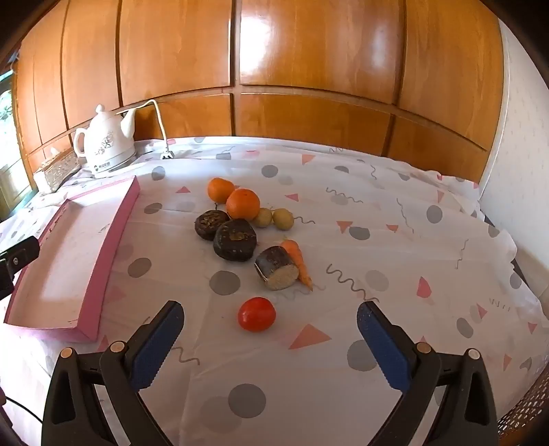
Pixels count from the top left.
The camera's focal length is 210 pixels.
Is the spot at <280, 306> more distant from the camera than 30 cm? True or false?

false

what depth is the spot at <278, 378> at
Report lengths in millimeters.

131

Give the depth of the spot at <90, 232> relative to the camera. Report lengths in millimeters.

238

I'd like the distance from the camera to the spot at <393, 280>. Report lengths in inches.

8.1

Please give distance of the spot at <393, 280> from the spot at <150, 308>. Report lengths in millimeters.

252

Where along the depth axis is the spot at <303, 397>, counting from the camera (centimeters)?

11.9

